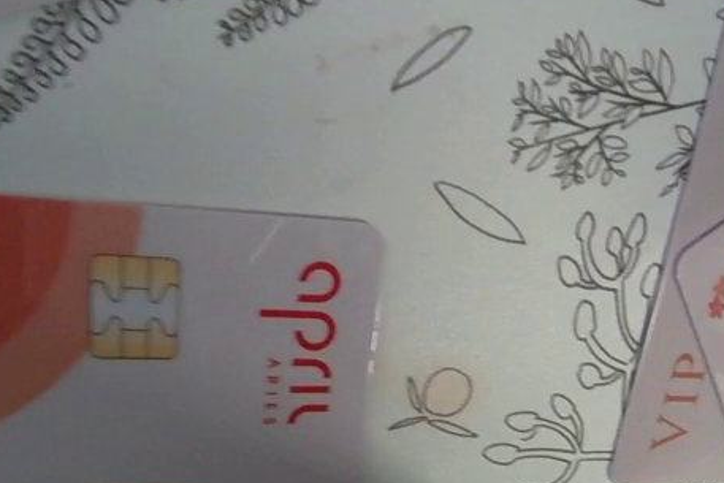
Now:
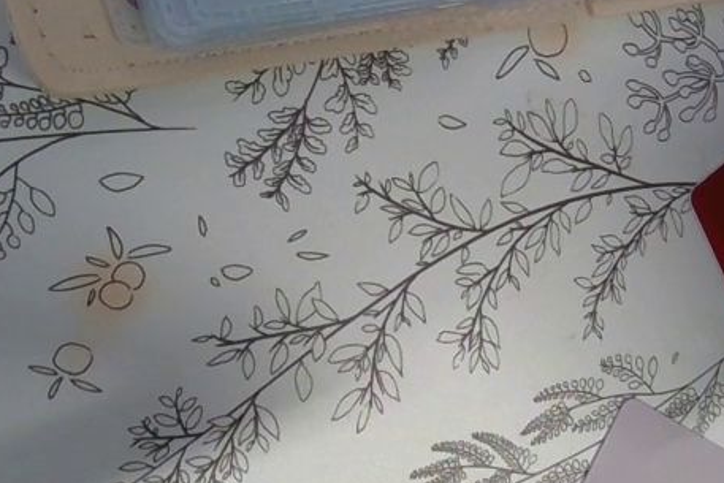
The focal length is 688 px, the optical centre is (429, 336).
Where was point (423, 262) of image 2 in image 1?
out of view
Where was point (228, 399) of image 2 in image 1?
out of view
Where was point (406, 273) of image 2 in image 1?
out of view
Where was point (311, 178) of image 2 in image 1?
out of view
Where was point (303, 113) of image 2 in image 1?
out of view
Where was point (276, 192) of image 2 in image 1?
out of view
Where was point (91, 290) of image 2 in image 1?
out of view
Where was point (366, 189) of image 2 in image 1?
out of view
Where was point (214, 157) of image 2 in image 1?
out of view
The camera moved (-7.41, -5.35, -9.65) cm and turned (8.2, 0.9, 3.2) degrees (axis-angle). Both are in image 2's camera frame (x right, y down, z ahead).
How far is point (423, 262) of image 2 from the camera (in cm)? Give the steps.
Same point in image 1: out of view, so can't triangulate
Depth by eye ≈ 13.5 cm
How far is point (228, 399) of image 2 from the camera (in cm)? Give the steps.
Same point in image 1: out of view, so can't triangulate
Depth by eye ≈ 12.5 cm
